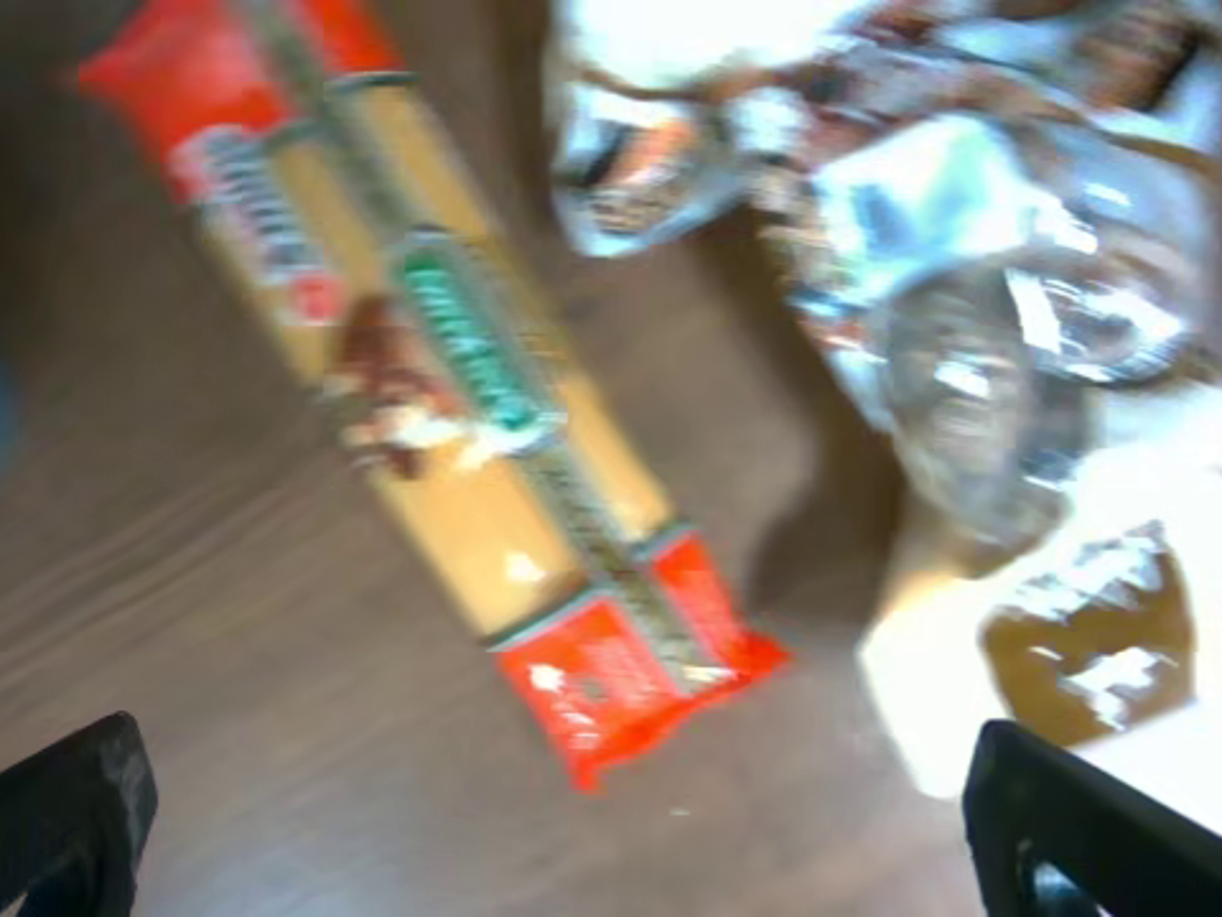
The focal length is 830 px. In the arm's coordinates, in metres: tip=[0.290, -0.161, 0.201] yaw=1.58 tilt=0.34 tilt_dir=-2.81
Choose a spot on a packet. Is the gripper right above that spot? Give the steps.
Packet: at (258, 87)
Spot straight below the gripper: (626, 500)
Error right in the image: about -0.121 m
Error up in the image: about 0.137 m
Image right, in the arm's axes = (cos(yaw), sin(yaw)) = (cos(1.58), sin(1.58)) = (-0.009, 1.000)
Image up, in the arm's axes = (-sin(yaw), cos(yaw)) = (-1.000, -0.009)
Move = error right * image right + error up * image up = -0.121 * (-0.009, 1.000) + 0.137 * (-1.000, -0.009) = (-0.136, -0.122) m
Target = tip + move = (0.290, -0.161) + (-0.136, -0.122) = (0.154, -0.283) m
Distance to move = sqrt((-0.136)^2 + (-0.122)^2) = 0.183 m
Lined up (within 0.02 m)? 0.183 >= 0.02, so no
